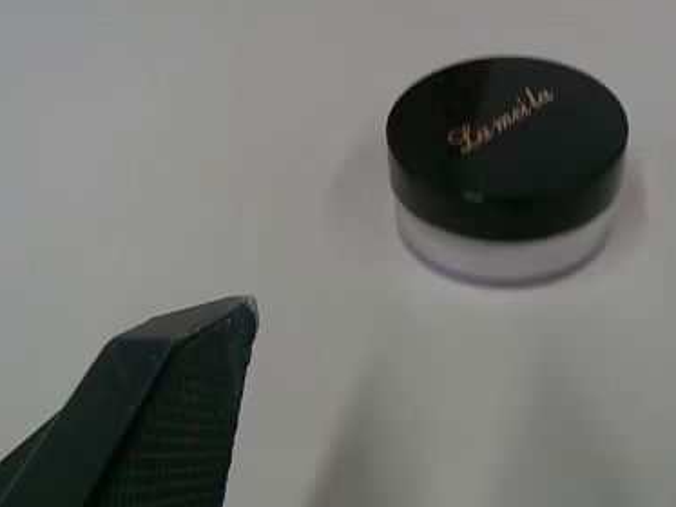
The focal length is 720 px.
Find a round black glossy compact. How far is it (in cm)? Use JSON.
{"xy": [506, 145], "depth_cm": 15.2}
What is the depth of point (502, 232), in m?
0.145
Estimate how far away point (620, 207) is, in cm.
17.6
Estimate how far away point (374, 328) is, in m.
0.151
